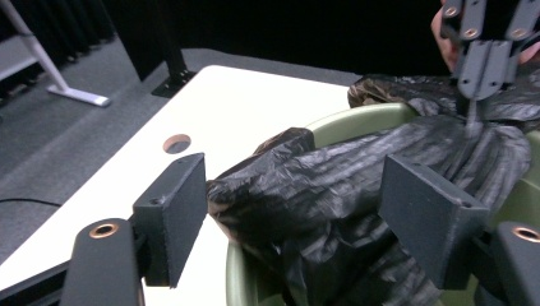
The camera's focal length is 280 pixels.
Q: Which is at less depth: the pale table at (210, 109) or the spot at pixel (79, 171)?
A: the pale table at (210, 109)
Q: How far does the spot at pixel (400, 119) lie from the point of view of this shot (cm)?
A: ~19.6 centimetres
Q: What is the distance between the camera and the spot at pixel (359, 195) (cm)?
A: ~11.8 centimetres
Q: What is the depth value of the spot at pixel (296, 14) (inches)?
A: ~47.1 inches
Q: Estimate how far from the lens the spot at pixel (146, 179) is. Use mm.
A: ~415 millimetres
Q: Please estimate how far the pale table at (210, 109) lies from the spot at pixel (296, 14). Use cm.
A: ~87.8 centimetres
